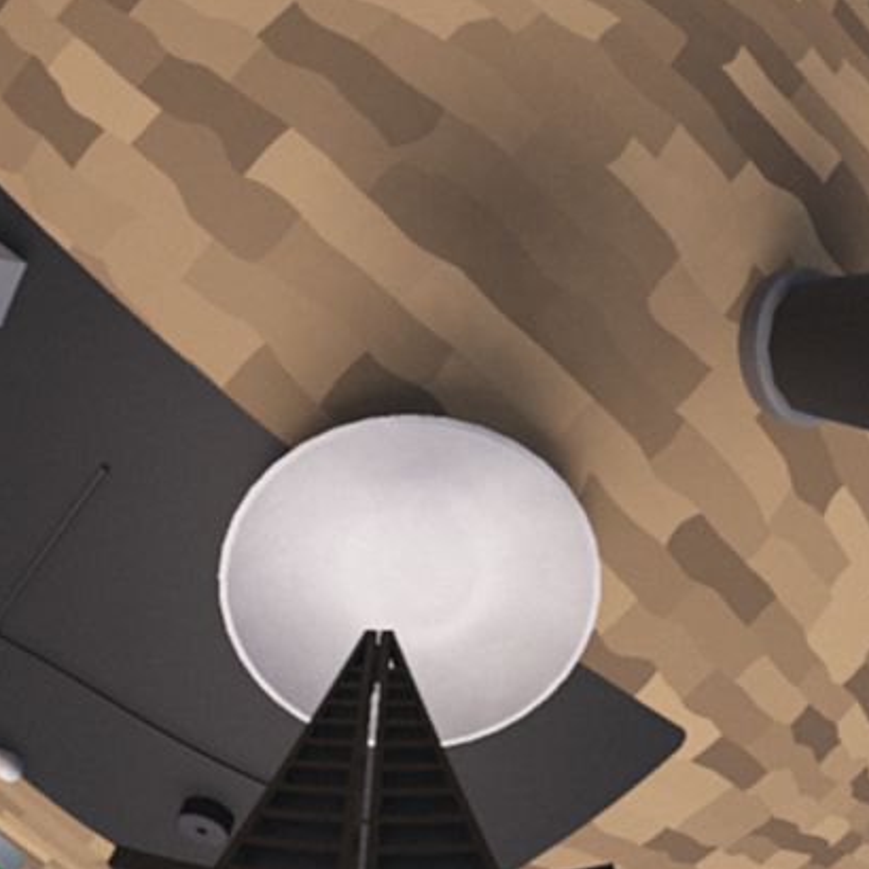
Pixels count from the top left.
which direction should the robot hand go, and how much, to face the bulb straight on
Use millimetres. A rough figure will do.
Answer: 319 to the left / 230 down
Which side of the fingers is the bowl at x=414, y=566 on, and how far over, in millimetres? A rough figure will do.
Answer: 13 to the right
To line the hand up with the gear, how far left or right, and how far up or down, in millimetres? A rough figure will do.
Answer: 129 to the left / 227 down
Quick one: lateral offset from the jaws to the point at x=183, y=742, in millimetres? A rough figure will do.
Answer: 138 to the left
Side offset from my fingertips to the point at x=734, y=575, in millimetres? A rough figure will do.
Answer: 208 to the right
